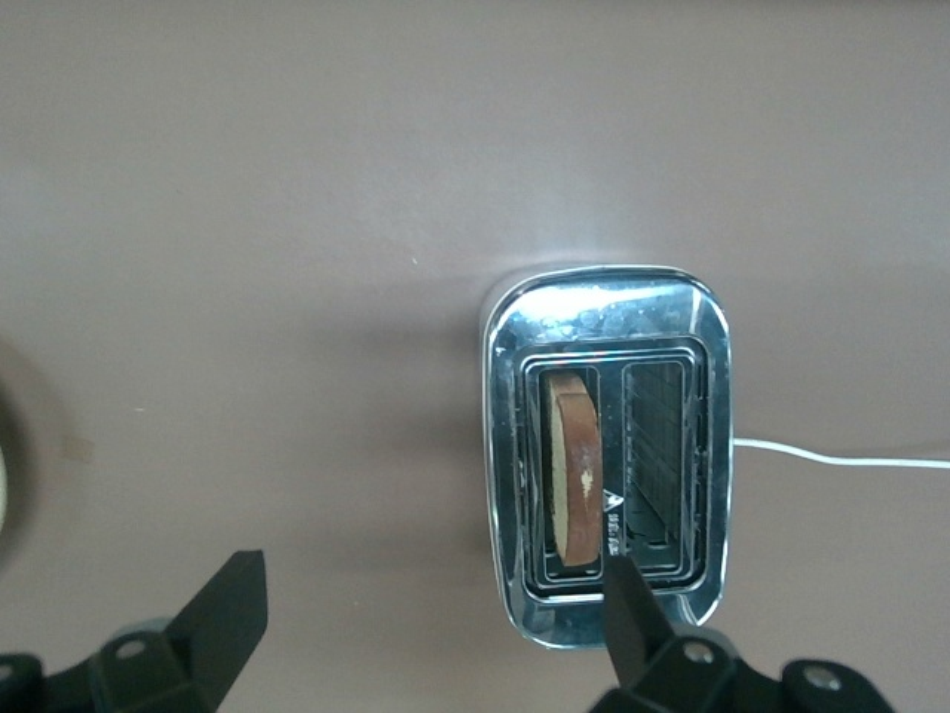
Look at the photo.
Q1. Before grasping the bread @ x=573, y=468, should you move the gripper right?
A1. yes

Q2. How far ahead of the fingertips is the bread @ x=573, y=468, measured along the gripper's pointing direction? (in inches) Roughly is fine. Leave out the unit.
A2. 6

